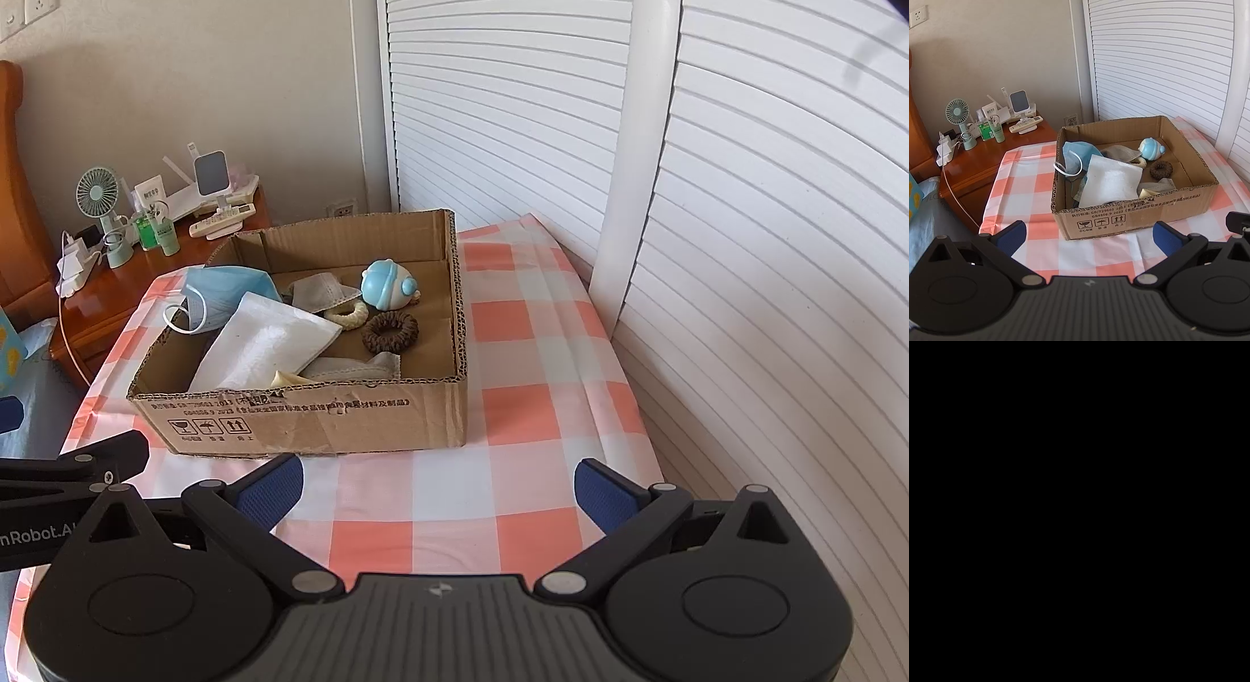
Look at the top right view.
Determine whether the white cloth @ column 1113, row 181 is positioned at a distance of less than 60 cm from the camera. (yes/no) Yes
Next: the cardboard box @ column 1134, row 218 or the wooden nightstand @ column 986, row 160, which is closer to the camera? Reply in plain English. Should be the cardboard box.
For this image, determine the depth of the small fan @ column 958, row 113. Measure in centimeters. Reply in plain English. Depth: 63.9 cm.
